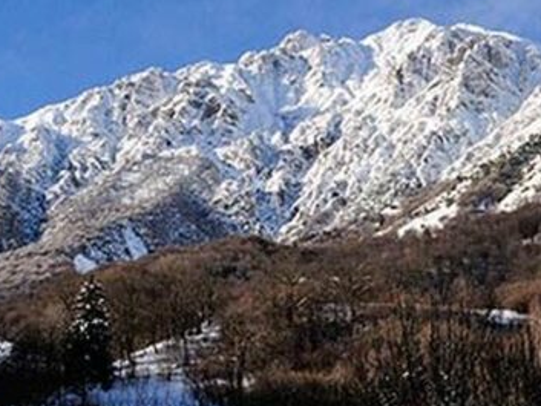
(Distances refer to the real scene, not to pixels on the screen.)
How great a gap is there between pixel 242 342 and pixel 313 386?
707cm

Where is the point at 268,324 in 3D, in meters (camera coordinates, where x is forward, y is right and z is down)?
(80.11, -0.09, 7.89)

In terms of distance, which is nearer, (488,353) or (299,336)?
(488,353)

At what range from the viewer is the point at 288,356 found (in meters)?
72.3

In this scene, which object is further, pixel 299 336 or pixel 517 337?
pixel 299 336

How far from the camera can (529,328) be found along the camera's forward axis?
52.1 meters

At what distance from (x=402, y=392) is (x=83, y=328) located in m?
26.3

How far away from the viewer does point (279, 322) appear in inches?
3148

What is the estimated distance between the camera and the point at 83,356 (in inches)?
2419

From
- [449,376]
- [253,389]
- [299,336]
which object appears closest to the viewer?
[449,376]

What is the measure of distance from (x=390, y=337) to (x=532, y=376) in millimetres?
13868

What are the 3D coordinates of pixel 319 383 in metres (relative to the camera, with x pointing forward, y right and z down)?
(55.34, 2.21, 8.14)

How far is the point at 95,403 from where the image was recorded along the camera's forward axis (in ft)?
178

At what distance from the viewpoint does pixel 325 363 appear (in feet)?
229

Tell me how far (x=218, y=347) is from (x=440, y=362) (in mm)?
35629

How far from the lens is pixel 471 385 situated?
38.9 m

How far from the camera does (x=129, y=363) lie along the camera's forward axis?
7131 centimetres

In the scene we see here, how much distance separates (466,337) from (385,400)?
5.07m

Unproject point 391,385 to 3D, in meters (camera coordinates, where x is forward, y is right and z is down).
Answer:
(42.46, 4.19, 6.31)

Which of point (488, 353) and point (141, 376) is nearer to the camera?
point (488, 353)

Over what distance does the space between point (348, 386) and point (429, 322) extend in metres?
7.21

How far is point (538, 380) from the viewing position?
38919mm

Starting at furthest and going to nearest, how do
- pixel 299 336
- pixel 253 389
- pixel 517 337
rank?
pixel 299 336, pixel 253 389, pixel 517 337
